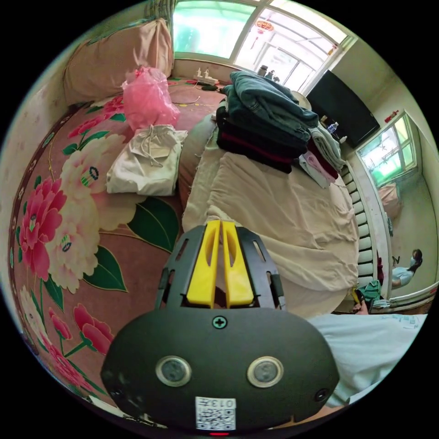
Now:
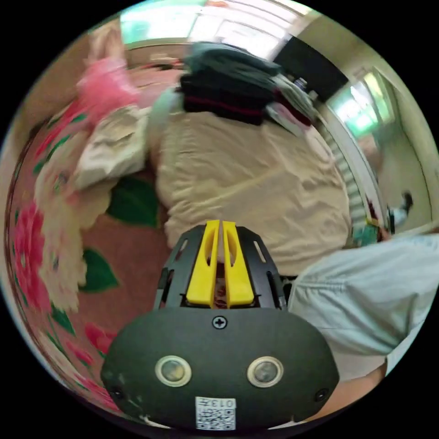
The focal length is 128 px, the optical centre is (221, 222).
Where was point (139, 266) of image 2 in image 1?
[147, 281]
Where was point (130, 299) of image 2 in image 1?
[130, 305]
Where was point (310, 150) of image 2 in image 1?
[331, 201]
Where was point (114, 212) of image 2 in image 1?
[135, 227]
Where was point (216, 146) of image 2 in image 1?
[242, 192]
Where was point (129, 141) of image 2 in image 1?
[163, 163]
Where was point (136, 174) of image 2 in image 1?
[164, 198]
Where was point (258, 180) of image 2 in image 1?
[273, 233]
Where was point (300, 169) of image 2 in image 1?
[316, 223]
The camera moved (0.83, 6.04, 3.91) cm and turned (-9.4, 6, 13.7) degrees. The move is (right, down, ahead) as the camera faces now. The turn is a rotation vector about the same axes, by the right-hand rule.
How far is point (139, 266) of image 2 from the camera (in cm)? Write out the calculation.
Match in image 1: (147, 281)
Lens distortion: too large to triangulate
Estimated depth ≈ 32.0 cm
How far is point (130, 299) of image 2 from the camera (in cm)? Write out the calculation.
Match in image 1: (130, 305)
Lens distortion: too large to triangulate
Estimated depth ≈ 29.0 cm
